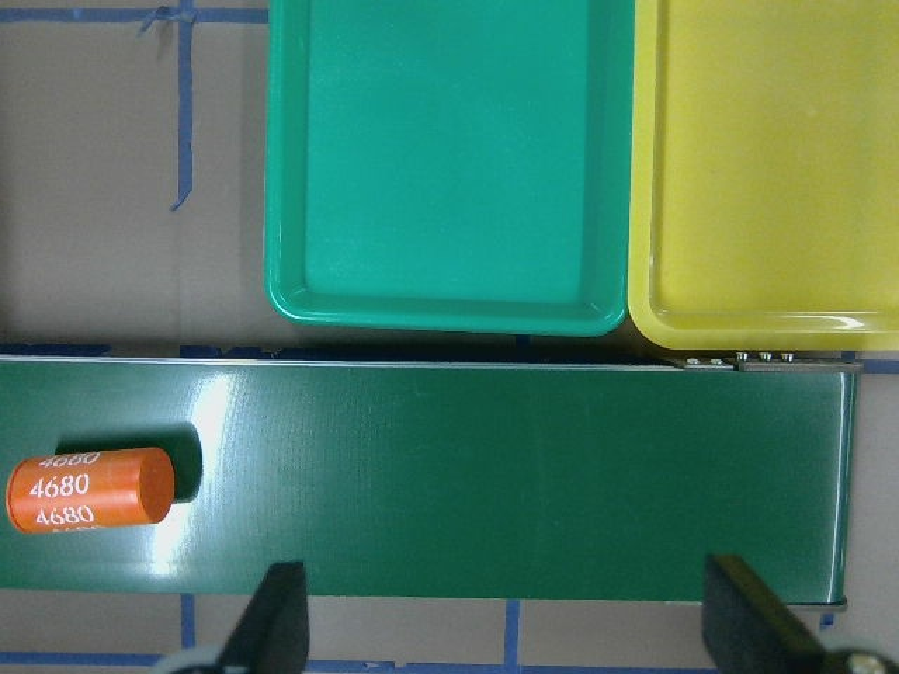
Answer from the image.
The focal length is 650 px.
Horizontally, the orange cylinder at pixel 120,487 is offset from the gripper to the left.
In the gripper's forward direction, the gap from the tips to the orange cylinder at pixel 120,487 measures 0.221 m.
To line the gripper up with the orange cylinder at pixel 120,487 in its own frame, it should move 0.209 m left and 0.056 m down.
